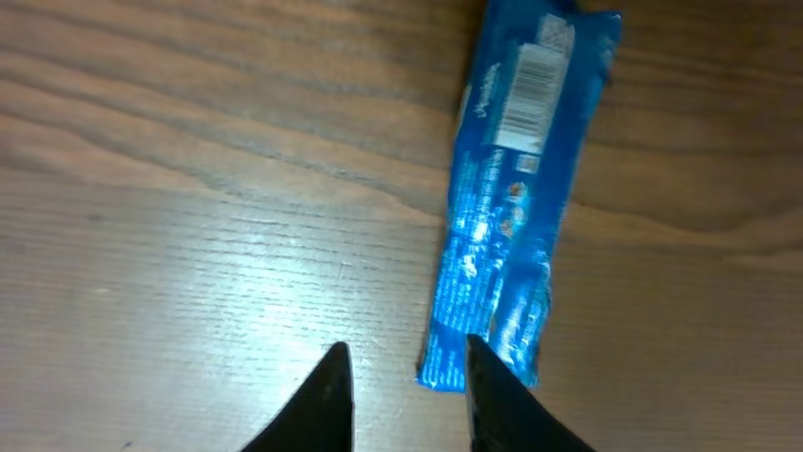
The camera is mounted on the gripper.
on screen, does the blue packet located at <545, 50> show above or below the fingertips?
In the photo, the blue packet located at <545, 50> is above the fingertips.
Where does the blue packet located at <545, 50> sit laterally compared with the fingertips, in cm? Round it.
6cm right to line up with the blue packet located at <545, 50>.
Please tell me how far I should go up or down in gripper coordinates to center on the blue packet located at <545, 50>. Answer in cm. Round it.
The up/down offset of the blue packet located at <545, 50> from the tool axis, in the gripper's frame, is 7cm up.
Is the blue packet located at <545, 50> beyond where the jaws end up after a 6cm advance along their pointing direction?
Yep
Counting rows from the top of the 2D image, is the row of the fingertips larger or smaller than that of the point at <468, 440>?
The row number is smaller for the fingertips.
